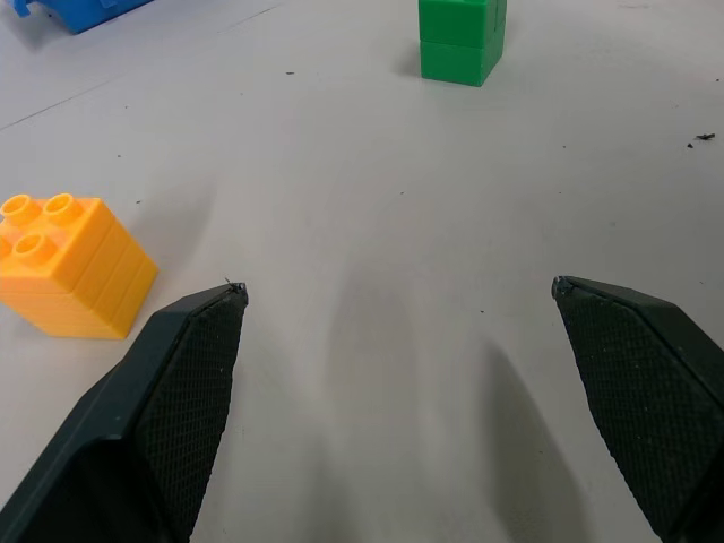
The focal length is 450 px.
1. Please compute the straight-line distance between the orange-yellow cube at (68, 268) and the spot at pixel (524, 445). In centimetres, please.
13.4
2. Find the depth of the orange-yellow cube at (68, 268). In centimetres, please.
12.8
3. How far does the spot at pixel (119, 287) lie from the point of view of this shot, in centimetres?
14.6
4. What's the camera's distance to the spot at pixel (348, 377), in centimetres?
12.8
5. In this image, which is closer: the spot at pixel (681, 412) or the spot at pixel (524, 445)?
spot at pixel (681, 412)
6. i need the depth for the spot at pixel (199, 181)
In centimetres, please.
19.8
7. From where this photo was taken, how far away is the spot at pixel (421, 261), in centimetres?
15.1
